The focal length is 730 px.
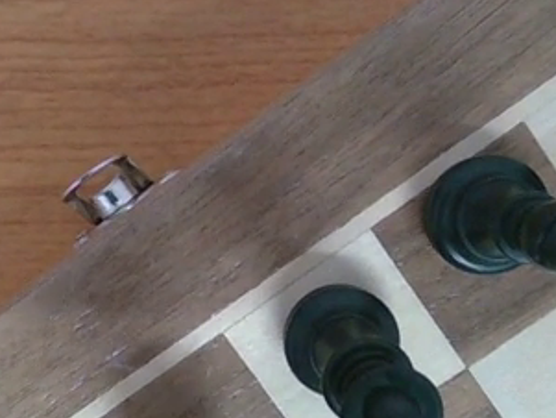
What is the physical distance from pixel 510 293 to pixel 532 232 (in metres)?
0.032

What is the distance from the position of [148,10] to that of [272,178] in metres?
0.046

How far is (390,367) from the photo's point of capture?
0.295ft

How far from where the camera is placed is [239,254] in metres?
0.123

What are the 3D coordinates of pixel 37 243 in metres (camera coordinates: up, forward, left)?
(-0.007, 0.143, 0.049)

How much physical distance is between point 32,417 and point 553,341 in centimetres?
9.1

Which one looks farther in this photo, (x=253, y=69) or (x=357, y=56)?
(x=253, y=69)

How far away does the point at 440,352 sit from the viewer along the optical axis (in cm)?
12.8

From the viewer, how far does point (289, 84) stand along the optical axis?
0.480 ft

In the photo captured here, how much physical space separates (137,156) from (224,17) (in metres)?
0.032

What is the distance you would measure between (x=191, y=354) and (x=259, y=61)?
5.9cm

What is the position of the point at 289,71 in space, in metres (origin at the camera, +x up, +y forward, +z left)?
(0.027, 0.146, -0.002)

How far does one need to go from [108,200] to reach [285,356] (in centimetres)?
4.2

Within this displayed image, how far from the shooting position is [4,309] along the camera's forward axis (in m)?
0.120

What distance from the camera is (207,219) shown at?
0.122 metres

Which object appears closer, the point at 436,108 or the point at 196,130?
the point at 436,108

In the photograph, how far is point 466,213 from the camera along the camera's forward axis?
11.7 centimetres

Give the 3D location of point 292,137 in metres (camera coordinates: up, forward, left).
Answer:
(0.012, 0.122, -0.002)

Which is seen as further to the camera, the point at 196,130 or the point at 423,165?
the point at 196,130

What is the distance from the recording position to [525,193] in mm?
109

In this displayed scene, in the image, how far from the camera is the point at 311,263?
124 mm
